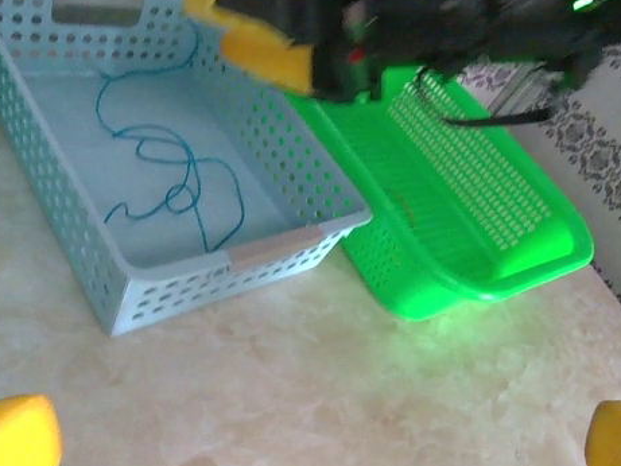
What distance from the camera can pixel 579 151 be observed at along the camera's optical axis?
79.5 centimetres

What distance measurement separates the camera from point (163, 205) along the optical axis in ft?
1.420

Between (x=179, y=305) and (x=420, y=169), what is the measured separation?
384mm

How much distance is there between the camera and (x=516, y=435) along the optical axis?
1.448 ft

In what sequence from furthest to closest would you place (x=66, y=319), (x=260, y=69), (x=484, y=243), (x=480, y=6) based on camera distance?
(x=484, y=243) > (x=66, y=319) > (x=260, y=69) > (x=480, y=6)

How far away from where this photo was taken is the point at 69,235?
34.5 centimetres

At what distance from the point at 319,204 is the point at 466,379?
199 millimetres

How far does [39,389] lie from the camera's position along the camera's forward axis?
1.001 ft

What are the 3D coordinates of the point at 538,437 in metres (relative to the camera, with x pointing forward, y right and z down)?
(0.451, 0.196, 0.176)

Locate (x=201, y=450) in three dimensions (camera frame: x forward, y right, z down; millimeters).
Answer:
(322, -66, 132)

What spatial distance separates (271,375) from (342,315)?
0.304 ft

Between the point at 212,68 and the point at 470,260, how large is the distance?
1.104ft

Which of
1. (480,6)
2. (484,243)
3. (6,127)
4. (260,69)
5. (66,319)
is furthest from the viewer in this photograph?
(484,243)

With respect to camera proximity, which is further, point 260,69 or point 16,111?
point 16,111

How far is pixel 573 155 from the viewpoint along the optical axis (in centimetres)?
80.3

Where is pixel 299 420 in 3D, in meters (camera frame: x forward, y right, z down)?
(0.364, -0.007, 0.129)

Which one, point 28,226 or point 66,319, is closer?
point 66,319

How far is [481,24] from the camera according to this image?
24.6 centimetres

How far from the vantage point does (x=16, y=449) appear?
8.4cm

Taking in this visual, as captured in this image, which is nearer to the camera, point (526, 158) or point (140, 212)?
point (140, 212)

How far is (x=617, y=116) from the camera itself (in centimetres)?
74.7

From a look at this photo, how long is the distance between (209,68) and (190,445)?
1.180ft

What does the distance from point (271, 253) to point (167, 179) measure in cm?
15.7
